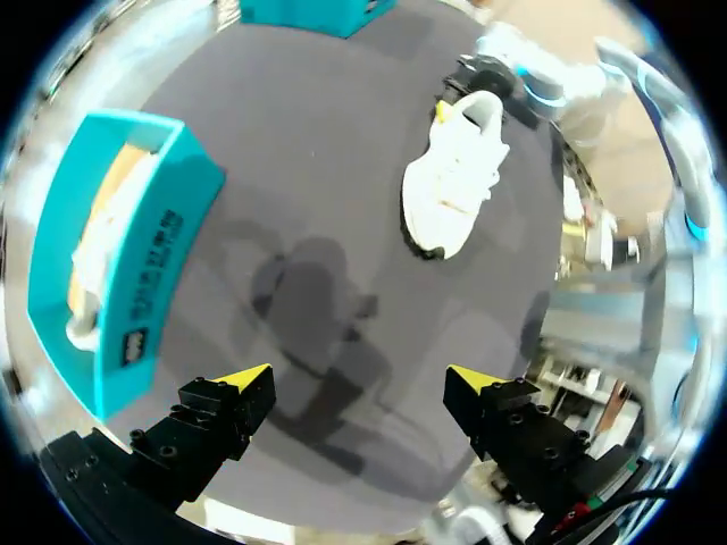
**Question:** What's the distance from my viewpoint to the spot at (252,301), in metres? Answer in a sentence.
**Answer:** In this image, the depth of the spot at (252,301) is roughly 0.292 metres.

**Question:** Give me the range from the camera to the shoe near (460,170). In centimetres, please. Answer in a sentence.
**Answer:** The camera is separated from the shoe near (460,170) by 25.5 centimetres.

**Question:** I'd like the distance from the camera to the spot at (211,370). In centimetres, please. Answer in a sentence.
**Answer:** In this image, the depth of the spot at (211,370) is roughly 27.6 centimetres.

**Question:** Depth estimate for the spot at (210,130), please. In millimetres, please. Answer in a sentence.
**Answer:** The range from the camera to the spot at (210,130) is 273 millimetres.

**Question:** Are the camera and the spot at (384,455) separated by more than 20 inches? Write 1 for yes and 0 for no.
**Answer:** 0

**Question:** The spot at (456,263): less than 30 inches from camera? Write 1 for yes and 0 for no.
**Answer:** 1

